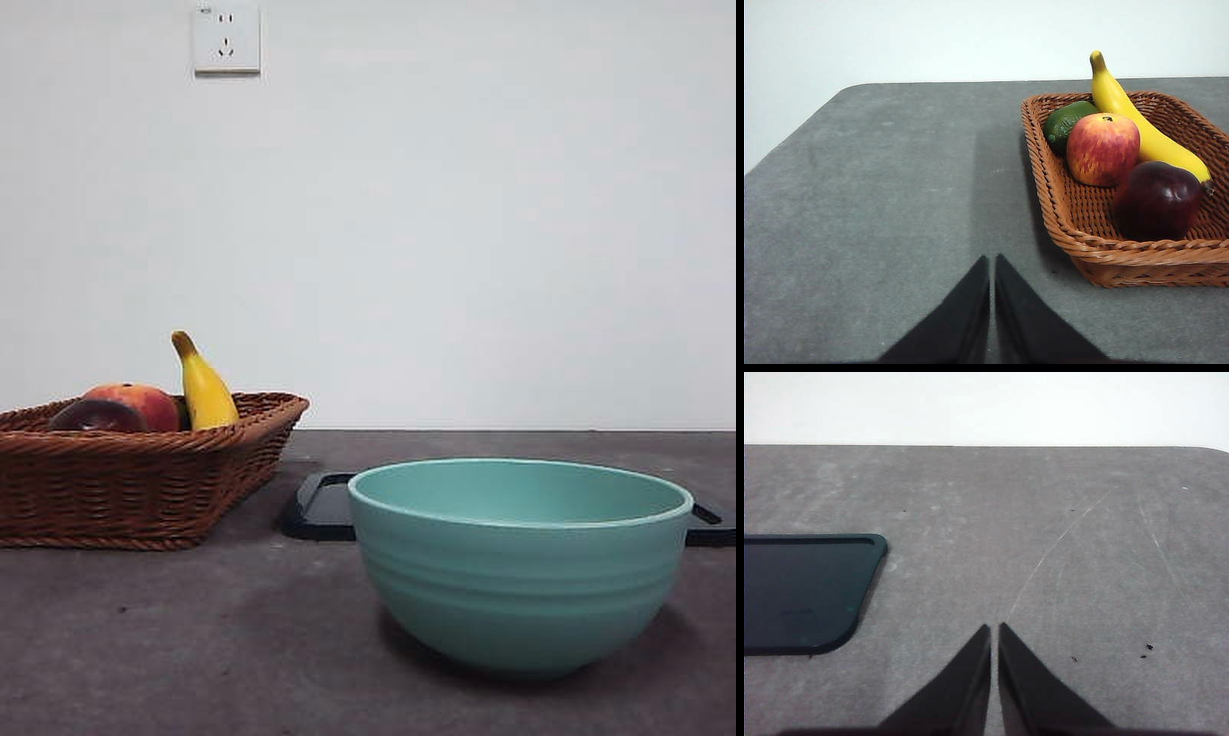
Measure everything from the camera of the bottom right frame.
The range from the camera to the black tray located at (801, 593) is 305 mm.
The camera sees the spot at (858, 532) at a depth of 399 mm.
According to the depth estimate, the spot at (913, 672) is 243 mm from the camera.
